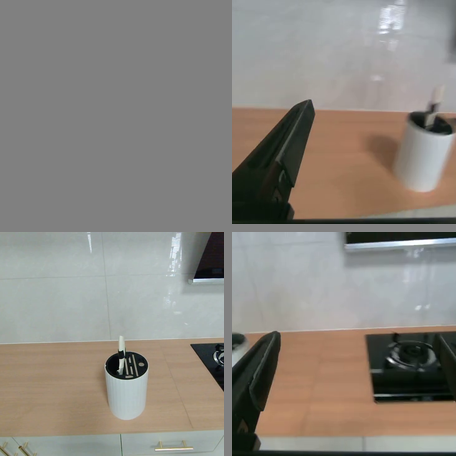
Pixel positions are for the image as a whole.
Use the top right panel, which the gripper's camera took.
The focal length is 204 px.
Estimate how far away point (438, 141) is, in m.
0.53
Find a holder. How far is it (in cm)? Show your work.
Position in the image: (424, 155)
Edge pixels: (400, 145), (447, 159)
Size in pixels = sqrt((447 - 400)^2 + (159 - 145)^2) = 49 px
True size: about 13.6 cm
Distance from the camera = focal length * true size / size in pixels = 204 * 13.6 / 49 = 56.6 cm
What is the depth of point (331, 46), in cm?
88.8
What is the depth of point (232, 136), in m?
0.68
